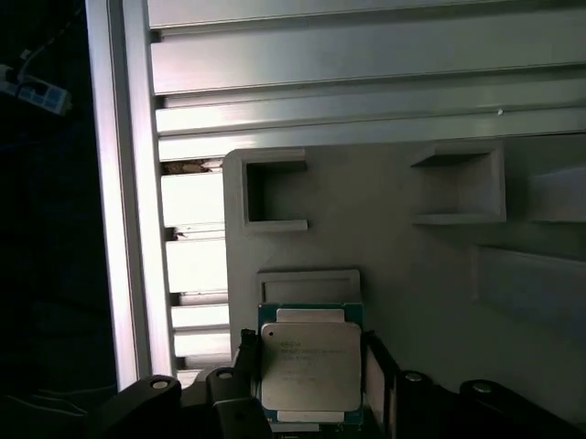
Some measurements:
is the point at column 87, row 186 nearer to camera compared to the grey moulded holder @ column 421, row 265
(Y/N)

N

